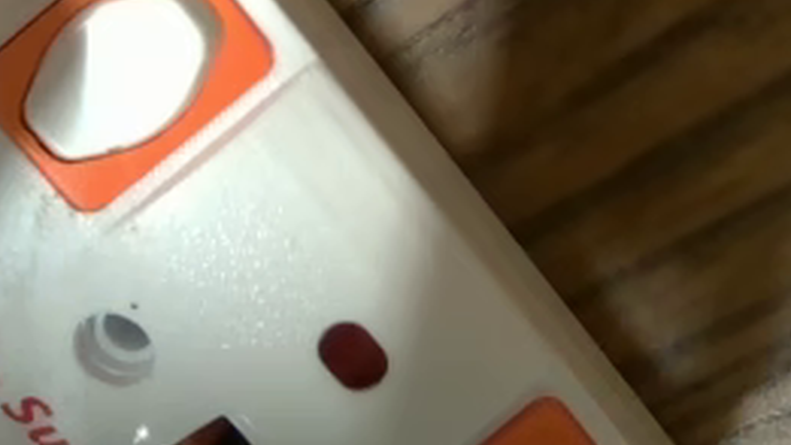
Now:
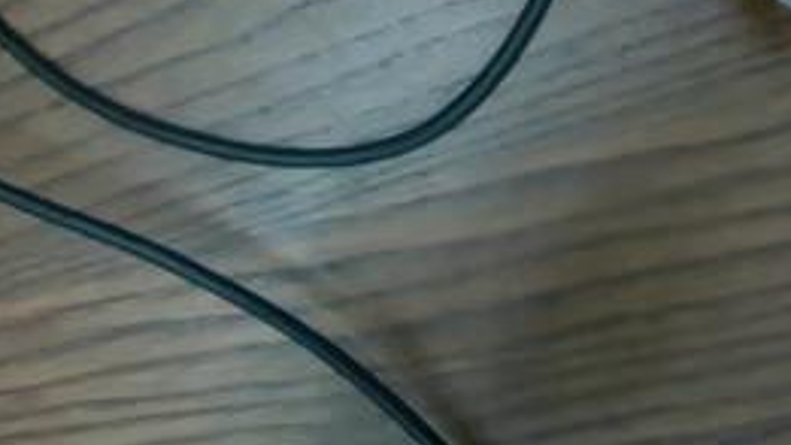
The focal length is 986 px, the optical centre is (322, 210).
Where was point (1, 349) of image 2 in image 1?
out of view
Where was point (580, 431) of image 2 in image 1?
out of view
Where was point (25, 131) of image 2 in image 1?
out of view
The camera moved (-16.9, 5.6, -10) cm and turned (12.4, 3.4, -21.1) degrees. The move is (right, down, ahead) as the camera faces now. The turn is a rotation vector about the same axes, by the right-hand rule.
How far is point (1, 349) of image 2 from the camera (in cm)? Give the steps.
In image 1: out of view, so can't triangulate
Depth by eye ≈ 25.6 cm
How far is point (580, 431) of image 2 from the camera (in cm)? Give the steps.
In image 1: out of view, so can't triangulate
Depth by eye ≈ 23.1 cm
